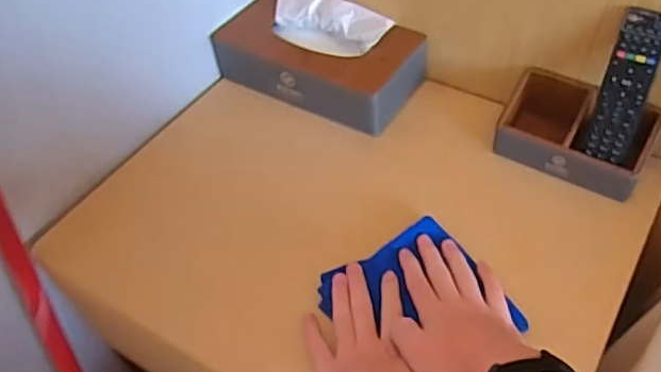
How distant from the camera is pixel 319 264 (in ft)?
2.359

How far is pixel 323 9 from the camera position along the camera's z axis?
0.804 meters

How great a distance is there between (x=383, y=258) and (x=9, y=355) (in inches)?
18.98

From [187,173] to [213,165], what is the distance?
0.033m

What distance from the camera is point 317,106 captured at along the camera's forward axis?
2.499 ft

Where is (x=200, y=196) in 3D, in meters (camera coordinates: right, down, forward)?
(-0.154, 0.012, 0.744)

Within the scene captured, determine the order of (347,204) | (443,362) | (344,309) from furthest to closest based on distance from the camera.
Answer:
(347,204)
(344,309)
(443,362)

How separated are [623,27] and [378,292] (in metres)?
0.353

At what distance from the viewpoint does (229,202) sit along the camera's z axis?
748mm

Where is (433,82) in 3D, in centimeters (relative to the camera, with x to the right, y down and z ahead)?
(13.6, -13.6, 79.7)

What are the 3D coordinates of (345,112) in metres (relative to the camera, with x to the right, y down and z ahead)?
(0.019, -0.090, 0.746)

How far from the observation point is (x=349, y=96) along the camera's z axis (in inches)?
28.98

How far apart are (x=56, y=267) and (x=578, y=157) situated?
1.841 ft

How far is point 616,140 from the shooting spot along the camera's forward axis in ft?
2.048

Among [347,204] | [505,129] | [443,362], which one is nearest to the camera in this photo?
[443,362]

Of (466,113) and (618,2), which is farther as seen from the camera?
(466,113)

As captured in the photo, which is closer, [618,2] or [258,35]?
[618,2]

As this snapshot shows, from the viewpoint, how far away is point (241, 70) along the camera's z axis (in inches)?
32.71

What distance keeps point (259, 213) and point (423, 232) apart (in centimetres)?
22.1

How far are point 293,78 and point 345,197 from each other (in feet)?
0.529

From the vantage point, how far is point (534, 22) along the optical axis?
65.6 centimetres

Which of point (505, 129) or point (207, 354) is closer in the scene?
point (207, 354)

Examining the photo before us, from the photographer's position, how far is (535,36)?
2.186ft
